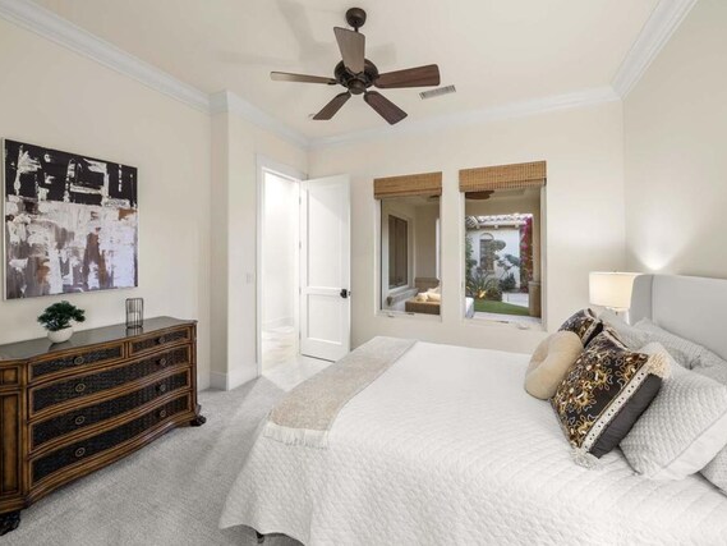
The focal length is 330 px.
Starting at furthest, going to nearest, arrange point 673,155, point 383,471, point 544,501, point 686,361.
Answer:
point 673,155
point 686,361
point 383,471
point 544,501

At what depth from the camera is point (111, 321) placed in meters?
2.56

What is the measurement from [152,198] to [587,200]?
4032 mm

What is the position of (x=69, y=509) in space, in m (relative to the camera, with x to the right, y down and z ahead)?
(-1.56, 1.25, 1.73)

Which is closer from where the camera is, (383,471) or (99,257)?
(383,471)

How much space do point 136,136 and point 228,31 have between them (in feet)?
3.84

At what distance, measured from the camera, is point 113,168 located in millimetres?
2514

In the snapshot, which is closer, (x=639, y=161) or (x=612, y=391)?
(x=612, y=391)

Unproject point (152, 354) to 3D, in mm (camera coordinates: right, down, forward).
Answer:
(-1494, 579, 2310)

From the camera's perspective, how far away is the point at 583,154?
3169 mm

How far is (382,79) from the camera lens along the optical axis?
7.14ft

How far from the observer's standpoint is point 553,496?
101cm

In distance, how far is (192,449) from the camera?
2264 mm

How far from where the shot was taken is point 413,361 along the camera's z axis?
7.25 feet

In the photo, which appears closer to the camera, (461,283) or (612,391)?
(612,391)

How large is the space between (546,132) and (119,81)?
152 inches

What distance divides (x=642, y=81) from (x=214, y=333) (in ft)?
14.5

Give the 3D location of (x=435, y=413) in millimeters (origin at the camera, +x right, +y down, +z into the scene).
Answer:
(318, 625, 1446)

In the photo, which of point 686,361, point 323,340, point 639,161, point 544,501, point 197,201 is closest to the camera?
point 544,501

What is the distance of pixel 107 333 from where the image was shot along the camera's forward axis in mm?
2256

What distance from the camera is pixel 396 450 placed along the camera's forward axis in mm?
1231

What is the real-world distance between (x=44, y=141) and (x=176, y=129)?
105cm

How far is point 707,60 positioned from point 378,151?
9.41 feet
